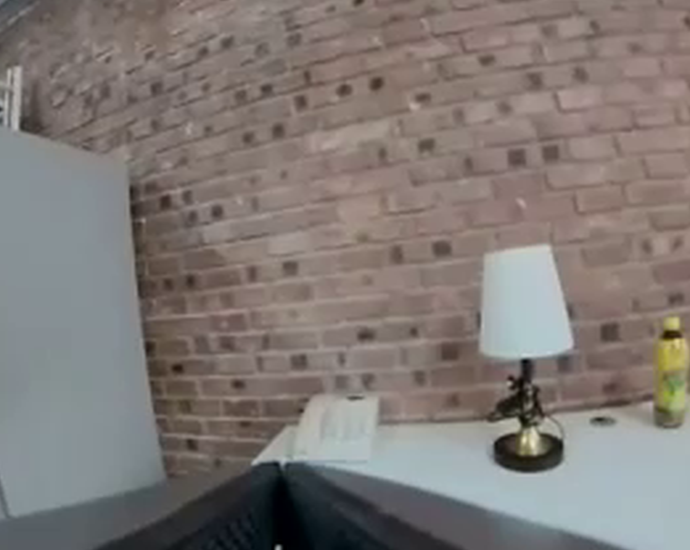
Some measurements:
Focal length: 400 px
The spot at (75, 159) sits 79.4cm from the camera.
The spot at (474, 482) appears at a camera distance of 65.2cm.
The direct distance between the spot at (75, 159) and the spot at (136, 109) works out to 34.7cm.
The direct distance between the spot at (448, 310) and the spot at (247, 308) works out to 49.9cm.
